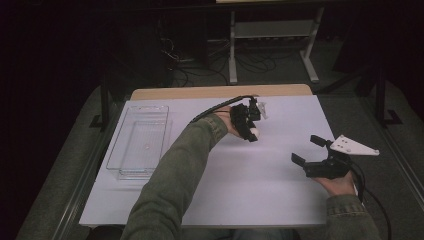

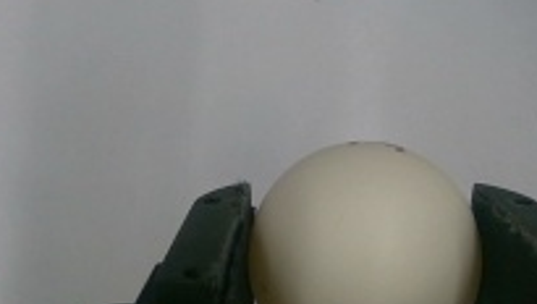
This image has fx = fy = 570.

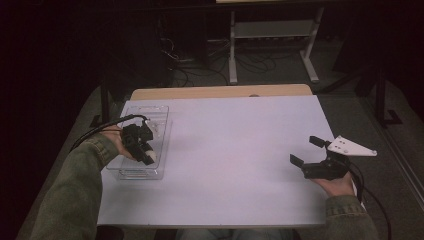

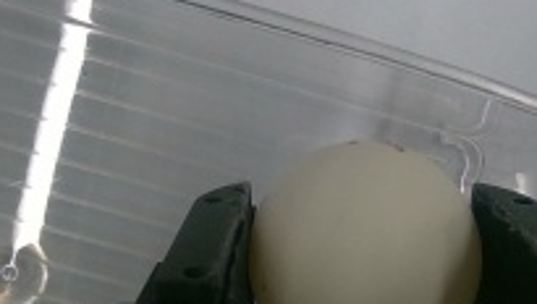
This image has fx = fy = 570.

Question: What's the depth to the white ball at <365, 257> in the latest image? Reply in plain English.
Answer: About 2.9 in.

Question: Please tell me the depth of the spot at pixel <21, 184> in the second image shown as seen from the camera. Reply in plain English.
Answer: That's 8.2 in.

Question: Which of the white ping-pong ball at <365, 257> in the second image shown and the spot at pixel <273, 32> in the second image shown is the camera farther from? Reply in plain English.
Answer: the spot at pixel <273, 32> in the second image shown

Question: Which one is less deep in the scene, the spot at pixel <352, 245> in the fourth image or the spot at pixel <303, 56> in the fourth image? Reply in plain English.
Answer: The spot at pixel <352, 245> in the fourth image is closer to the camera.

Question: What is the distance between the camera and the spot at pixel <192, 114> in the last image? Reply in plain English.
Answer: Roughly 6.8 in from the viewpoint.

